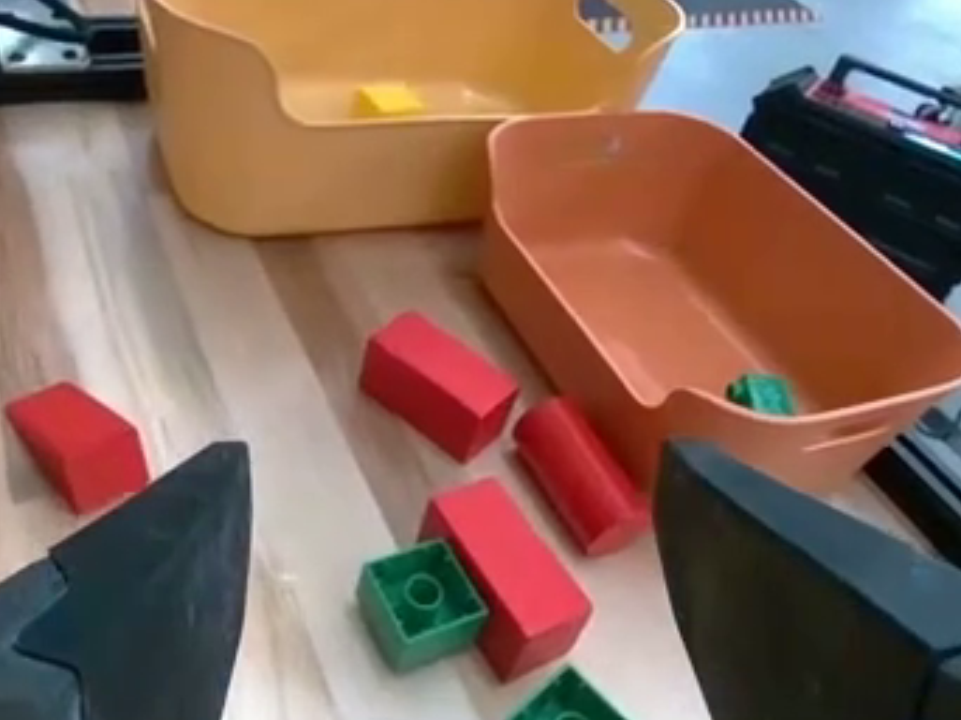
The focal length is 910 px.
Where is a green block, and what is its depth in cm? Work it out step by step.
Location: (420, 600)
Edge pixels: (369, 624), (472, 585)
Apparent span = √((472 - 369)² + (624 - 585)²) = 110 px
Actual span ≈ 3.7 cm
Depth = focal length × actual span / apparent span = 910 × 3.7 / 110 = 30.6 cm
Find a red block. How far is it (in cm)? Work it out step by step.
Location: (538, 603)
Edge pixels: (460, 488), (552, 656)
Apparent span = √((552 - 460)² + (656 - 488)²) = 192 px
Actual span ≈ 6.4 cm
Depth = focal length × actual span / apparent span = 910 × 6.4 / 192 = 30.3 cm
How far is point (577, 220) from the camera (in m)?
0.491
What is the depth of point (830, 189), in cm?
196.6
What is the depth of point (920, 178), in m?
1.848
